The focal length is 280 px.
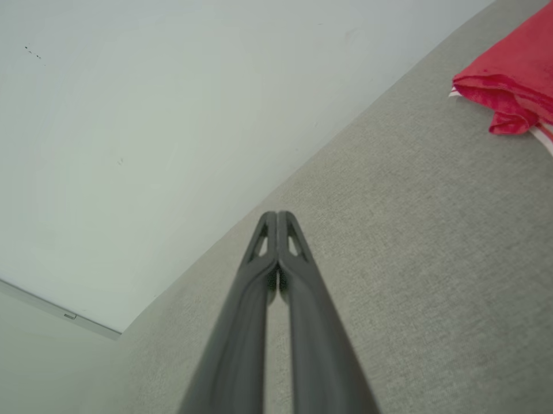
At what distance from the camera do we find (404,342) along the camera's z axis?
0.580 feet

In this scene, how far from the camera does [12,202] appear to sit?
72.8 cm

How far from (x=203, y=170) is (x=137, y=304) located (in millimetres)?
577

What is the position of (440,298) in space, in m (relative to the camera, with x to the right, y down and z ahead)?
(0.103, 0.057, 0.176)

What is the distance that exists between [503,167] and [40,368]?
1209 millimetres

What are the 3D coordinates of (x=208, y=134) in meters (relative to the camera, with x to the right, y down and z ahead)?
(-0.154, -0.165, 0.630)

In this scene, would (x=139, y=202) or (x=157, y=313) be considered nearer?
(x=157, y=313)

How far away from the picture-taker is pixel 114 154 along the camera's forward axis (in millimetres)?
658

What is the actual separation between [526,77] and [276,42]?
45.8 cm

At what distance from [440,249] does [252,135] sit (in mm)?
505

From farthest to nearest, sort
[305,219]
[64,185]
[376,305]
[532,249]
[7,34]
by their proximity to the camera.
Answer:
[64,185] > [7,34] > [305,219] > [376,305] > [532,249]

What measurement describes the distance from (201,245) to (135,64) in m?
0.469

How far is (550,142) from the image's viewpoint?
6.93 inches

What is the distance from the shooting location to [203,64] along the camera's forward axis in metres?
0.556

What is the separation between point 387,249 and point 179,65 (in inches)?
21.31

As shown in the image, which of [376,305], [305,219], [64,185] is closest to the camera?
[376,305]

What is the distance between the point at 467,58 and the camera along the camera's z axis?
0.309 m

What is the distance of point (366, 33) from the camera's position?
526 millimetres

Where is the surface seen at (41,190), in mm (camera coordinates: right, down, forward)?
(-613, -43, 709)

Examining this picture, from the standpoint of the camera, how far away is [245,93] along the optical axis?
1.914 feet

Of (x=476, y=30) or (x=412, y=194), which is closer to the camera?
(x=412, y=194)

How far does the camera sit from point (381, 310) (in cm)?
19.9

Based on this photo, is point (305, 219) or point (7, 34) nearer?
point (305, 219)
